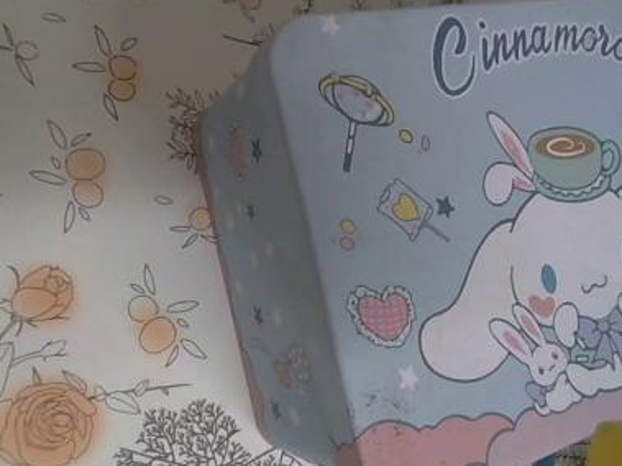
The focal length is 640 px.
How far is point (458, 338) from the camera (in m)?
0.167
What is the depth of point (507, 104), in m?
0.184
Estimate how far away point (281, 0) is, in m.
0.249
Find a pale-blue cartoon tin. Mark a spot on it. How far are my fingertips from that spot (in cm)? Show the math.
Where the fingertips would meet: at (267, 454), depth ≈ 9.4 cm
Pale-blue cartoon tin: at (498, 237), depth ≈ 17.6 cm
Forward = object depth - fingertip depth = 17.6 - 9.4 = 8.2 cm
Right of the fingertips ≈ 6.5 cm
Down from the fingertips ≈ -3.0 cm
Total distance = √(forward² + right² + down²) = √(8.2² + 6.5² + (-3.0)²) = 10.9 cm
